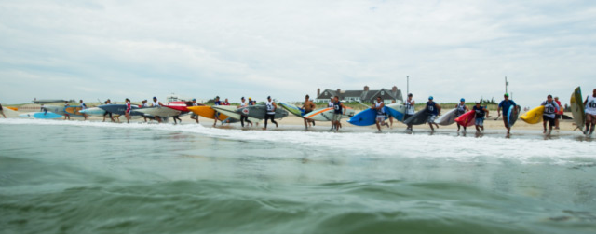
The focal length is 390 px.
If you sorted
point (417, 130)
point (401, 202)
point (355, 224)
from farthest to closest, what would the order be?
point (417, 130) > point (401, 202) > point (355, 224)

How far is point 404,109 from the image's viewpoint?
58.3ft

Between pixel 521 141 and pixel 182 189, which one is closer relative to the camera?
pixel 182 189

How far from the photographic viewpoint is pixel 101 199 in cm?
406

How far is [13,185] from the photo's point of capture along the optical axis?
4888mm

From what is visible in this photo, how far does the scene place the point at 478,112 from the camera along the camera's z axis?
1546 centimetres

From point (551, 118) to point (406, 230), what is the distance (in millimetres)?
13784

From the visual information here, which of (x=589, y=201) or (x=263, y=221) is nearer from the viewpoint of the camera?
(x=263, y=221)

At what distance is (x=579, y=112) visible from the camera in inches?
550

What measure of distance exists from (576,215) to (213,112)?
1914 centimetres

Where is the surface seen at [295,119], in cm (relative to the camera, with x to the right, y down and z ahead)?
(-18, 21, 2935)

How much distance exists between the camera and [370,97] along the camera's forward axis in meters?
69.3

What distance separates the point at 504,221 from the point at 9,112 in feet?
121

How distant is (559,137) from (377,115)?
666 centimetres

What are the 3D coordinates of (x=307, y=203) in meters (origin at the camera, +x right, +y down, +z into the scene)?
(0.10, 0.86, 3.86)

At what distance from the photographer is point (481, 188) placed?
183 inches

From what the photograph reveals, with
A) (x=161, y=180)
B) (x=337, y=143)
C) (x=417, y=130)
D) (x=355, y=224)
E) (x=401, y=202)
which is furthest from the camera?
(x=417, y=130)

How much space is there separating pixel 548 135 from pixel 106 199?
47.4 feet

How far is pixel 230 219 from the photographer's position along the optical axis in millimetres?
3421

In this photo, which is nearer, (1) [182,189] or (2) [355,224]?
(2) [355,224]

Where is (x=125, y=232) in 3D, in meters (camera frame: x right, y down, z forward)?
(-1.40, 0.93, 3.13)

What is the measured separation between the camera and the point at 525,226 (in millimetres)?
3189

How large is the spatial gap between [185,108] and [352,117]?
34.0 ft
